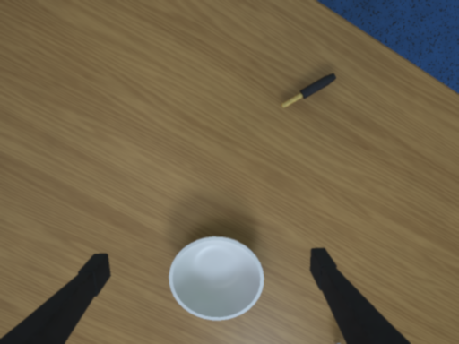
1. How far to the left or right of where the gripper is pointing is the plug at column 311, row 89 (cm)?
7.4 cm right.
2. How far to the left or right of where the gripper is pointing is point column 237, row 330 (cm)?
1.8 cm right.
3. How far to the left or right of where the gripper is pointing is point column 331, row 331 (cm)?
11.2 cm right.
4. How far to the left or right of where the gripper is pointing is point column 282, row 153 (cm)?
5.5 cm right.
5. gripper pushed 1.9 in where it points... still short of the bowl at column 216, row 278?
yep
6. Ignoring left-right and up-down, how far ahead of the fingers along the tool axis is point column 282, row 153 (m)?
Roughly 0.118 m ahead of the tips.
